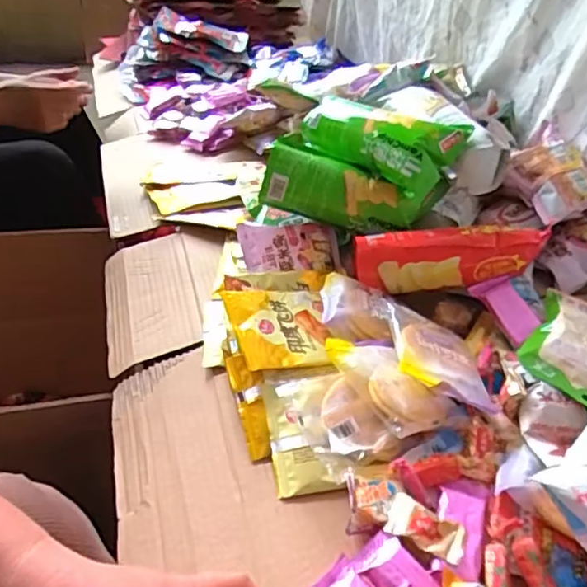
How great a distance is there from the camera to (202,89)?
44.49 inches

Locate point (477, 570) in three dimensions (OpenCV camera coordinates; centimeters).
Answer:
(13.3, 20.1, 43.1)

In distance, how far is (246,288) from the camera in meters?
0.618

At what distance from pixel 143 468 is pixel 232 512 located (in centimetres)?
10.0

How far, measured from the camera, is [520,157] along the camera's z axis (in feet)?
2.402

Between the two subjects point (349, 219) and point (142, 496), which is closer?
point (142, 496)

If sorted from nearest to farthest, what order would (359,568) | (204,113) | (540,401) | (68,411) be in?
(359,568)
(540,401)
(68,411)
(204,113)

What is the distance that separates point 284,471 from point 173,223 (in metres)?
0.426

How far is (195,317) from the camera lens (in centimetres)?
65.3

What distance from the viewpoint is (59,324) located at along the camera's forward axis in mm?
981

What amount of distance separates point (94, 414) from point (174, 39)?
3.105 ft

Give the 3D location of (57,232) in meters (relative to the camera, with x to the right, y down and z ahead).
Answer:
(-0.358, -0.093, 0.855)

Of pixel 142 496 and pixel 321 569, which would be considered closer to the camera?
pixel 321 569

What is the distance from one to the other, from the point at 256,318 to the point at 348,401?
0.125m

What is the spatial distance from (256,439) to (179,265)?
30.0 cm

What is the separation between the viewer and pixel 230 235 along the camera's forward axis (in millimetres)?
772

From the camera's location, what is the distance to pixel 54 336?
3.261ft

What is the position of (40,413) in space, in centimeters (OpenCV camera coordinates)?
(-27.1, 12.8, 60.9)

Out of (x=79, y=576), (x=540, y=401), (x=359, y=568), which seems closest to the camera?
(x=79, y=576)

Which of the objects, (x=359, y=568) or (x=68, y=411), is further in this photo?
(x=68, y=411)

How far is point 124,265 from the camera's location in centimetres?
75.2

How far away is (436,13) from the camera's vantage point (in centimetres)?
103.6

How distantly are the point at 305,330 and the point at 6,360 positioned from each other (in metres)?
0.665
